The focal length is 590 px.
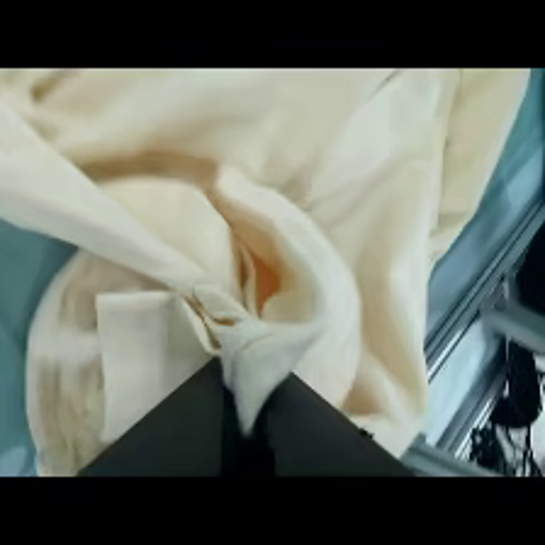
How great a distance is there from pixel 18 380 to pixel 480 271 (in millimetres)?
439

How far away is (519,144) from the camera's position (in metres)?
0.555

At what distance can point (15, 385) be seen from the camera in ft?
0.773

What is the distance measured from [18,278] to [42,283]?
10 mm

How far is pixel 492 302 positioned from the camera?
57.9cm

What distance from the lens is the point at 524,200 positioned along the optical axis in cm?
58.9

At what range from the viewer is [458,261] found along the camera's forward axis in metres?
0.510

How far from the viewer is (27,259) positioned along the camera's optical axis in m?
0.228

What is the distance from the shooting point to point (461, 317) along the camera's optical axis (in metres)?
0.535

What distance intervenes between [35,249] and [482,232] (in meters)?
0.427

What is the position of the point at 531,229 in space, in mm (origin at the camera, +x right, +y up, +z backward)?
(290, 55, -610)

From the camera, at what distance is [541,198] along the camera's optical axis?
62.0cm

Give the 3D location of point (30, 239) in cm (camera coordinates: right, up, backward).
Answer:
(-8.7, 1.6, -22.6)

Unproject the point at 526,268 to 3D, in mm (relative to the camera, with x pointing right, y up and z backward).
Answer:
(288, 14, -616)

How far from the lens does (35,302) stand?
0.234 metres
